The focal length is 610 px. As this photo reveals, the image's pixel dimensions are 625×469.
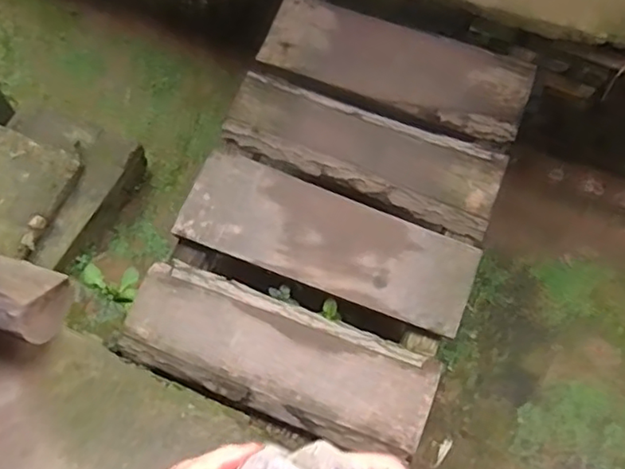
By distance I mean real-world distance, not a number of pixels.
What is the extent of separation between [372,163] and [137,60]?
1056 mm

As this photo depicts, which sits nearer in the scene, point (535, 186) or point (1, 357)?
point (1, 357)

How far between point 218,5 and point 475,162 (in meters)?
1.012

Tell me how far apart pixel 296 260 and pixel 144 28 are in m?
1.132

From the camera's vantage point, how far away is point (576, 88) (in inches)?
66.52

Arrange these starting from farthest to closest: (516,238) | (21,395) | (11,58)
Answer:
(11,58) > (516,238) > (21,395)

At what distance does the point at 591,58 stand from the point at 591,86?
0.079m

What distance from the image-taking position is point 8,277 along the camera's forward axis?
1.204m

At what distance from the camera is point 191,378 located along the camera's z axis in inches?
56.82

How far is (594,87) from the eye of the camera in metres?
1.681

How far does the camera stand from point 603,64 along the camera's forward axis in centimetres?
164.9

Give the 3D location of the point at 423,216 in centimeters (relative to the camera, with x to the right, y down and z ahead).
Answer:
(28.1, -4.5, 152.3)

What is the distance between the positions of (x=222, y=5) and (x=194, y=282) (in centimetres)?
97.2

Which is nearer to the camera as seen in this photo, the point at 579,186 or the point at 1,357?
the point at 1,357

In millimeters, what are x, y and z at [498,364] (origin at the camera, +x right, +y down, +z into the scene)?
(501, 349, 1638)

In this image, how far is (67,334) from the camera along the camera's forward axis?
1446mm

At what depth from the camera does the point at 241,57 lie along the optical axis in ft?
6.607

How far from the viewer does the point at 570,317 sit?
1.743 metres

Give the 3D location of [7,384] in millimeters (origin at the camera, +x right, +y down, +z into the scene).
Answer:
(-657, 323, 1352)

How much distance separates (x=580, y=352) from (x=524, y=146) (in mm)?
683

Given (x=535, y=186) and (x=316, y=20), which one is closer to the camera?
(x=316, y=20)

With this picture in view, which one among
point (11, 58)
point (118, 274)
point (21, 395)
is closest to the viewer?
point (21, 395)

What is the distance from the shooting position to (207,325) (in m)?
1.435
